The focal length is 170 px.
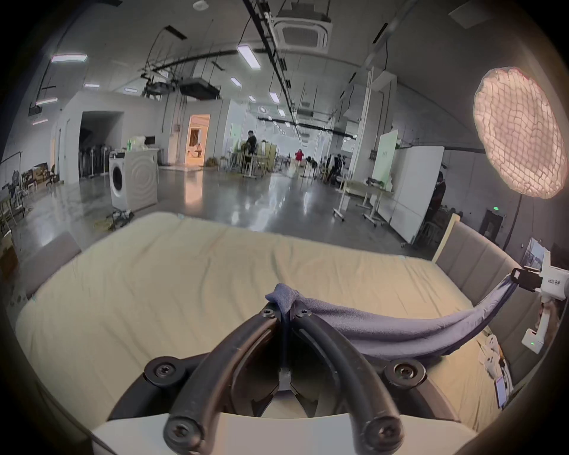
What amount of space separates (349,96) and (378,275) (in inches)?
299.22

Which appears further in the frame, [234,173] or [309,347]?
[234,173]

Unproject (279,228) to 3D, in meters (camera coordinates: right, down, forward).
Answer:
(-0.065, 0.000, 2.194)

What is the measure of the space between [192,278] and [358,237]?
2.326 m

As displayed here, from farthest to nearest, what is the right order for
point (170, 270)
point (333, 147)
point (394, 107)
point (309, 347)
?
point (333, 147) > point (394, 107) > point (170, 270) > point (309, 347)

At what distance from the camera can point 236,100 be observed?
5.761 metres

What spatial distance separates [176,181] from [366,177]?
5.759 m

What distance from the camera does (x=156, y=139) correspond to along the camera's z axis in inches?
199.16

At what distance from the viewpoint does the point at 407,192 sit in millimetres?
2686

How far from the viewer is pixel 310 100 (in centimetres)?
589.9

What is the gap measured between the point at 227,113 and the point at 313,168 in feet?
13.615

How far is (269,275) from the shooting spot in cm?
58.9

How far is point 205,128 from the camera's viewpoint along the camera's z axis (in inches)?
227.04

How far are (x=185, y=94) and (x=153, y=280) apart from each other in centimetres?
746.8

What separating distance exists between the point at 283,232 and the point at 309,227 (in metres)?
0.464

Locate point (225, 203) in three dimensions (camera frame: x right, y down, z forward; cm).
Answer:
(-100.4, -42.3, 273.3)

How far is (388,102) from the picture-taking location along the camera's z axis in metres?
4.084

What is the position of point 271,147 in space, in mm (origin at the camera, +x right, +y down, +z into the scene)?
(-535, -3209, 6166)

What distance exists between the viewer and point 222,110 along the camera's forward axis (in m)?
5.359

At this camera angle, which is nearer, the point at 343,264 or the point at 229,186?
the point at 343,264

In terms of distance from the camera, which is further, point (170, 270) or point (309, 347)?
point (170, 270)

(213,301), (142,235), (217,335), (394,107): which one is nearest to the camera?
(217,335)

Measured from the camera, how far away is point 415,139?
5142 millimetres
